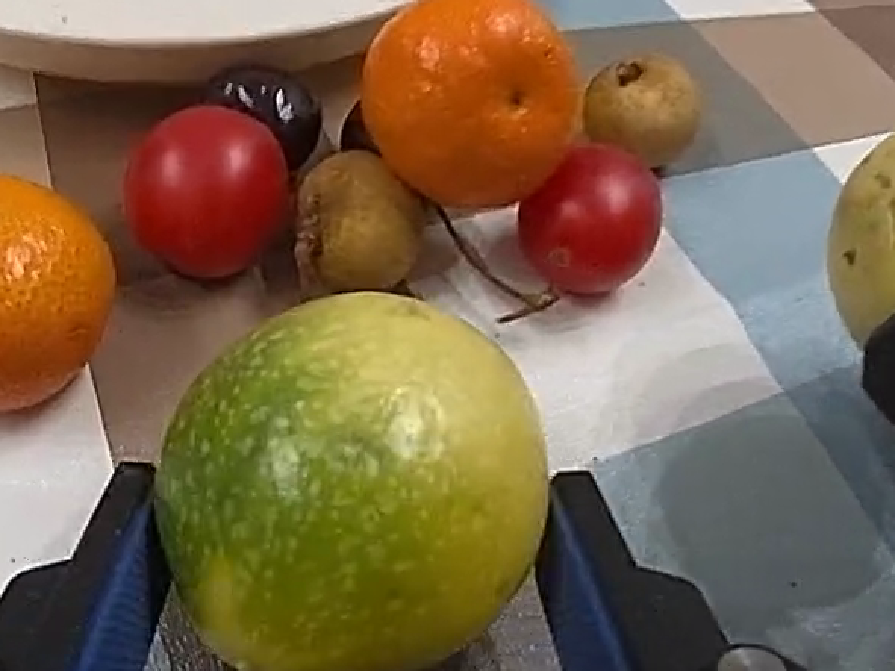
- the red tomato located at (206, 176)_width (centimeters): 3.2
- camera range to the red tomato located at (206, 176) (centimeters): 17.4
